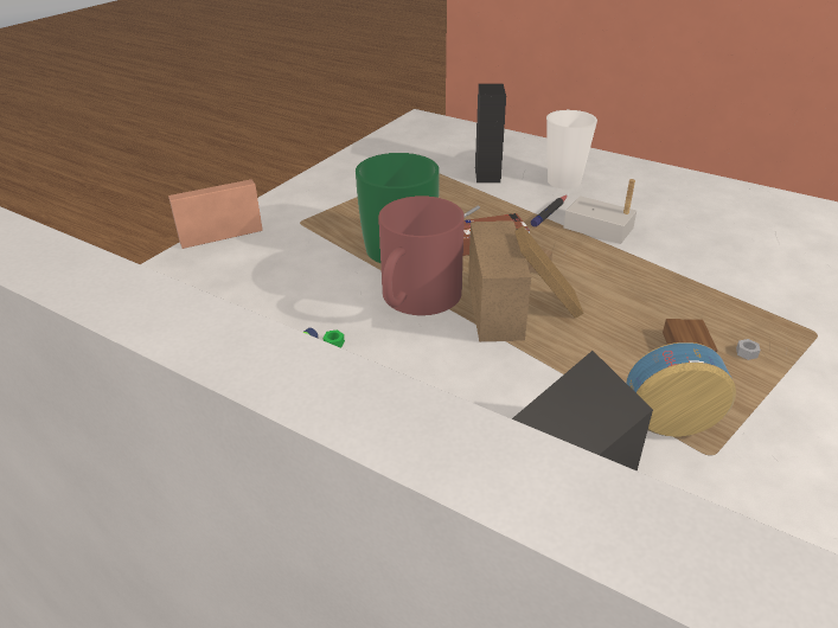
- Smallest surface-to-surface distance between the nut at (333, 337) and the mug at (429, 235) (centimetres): 5
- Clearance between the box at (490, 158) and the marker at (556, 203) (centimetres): 10
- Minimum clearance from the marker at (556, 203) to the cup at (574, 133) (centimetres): 3
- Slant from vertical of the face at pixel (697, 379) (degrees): 0
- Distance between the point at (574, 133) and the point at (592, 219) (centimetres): 14
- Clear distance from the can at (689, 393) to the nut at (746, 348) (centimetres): 10
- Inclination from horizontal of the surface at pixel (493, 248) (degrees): 0
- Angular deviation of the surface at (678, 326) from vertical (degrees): 90
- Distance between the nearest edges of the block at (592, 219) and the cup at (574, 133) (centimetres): 7
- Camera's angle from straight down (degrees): 53
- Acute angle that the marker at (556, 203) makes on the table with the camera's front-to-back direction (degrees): 36
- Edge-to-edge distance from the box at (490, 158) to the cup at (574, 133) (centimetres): 6
